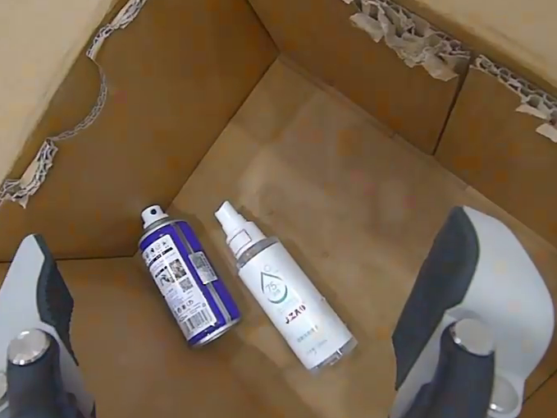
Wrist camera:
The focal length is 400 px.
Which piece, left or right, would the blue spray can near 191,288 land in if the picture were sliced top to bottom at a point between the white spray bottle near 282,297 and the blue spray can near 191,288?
left

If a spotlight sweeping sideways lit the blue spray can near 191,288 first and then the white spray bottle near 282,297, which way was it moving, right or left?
right

